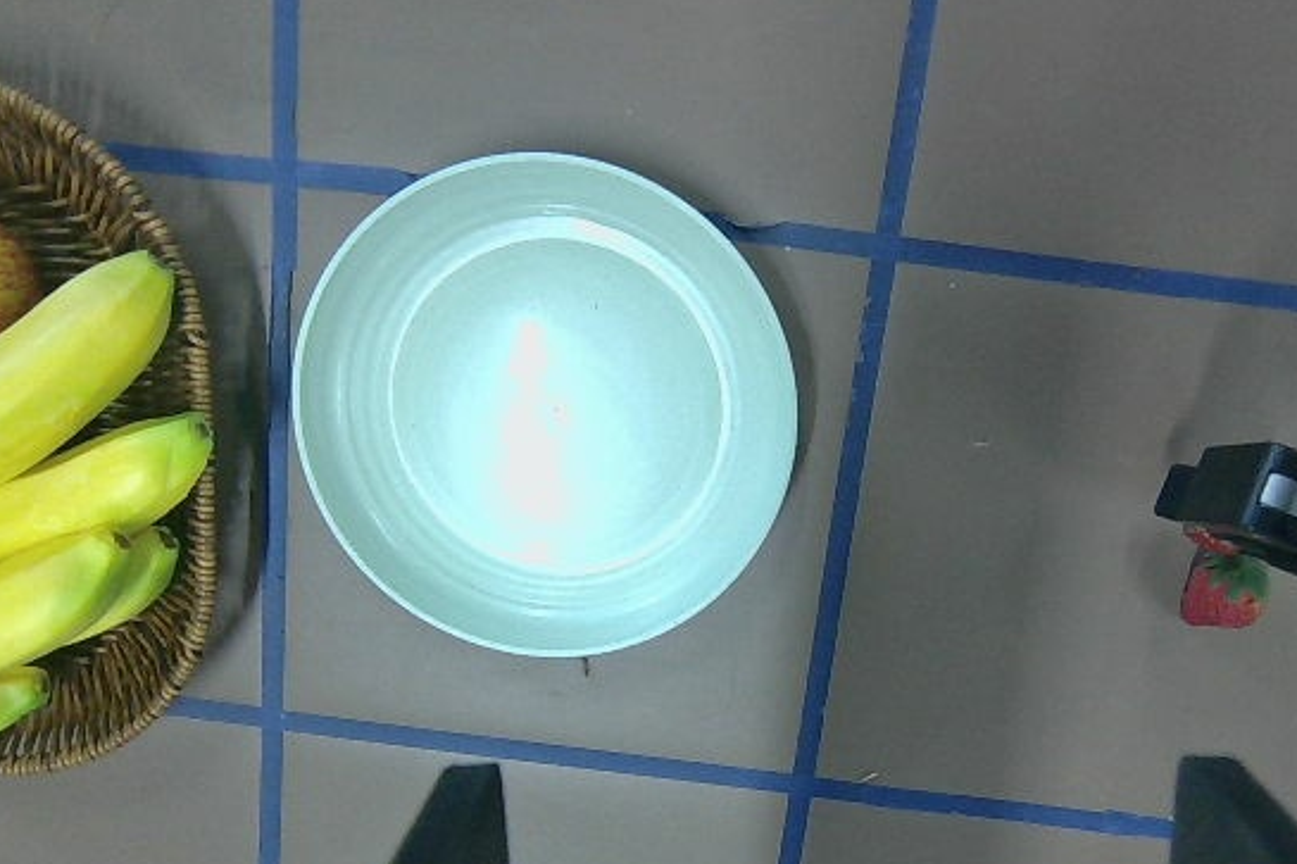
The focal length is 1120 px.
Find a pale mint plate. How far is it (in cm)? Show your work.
Pixel: (543, 382)
Opposite edges: (293, 405), (796, 405)
Span in the image = 796 - 293 = 503 px
Real span ≈ 19.5 cm
Distance from the camera = focal length × real span / span in the image = 1120 × 19.5 / 503 = 43.4 cm
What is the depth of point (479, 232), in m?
0.43
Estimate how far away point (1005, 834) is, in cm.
50.1
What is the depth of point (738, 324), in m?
0.43
